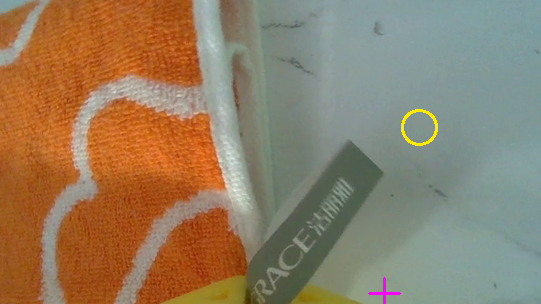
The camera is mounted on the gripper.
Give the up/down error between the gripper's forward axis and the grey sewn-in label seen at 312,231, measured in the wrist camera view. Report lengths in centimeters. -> 2.6 centimetres up
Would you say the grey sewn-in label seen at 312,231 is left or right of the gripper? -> Right
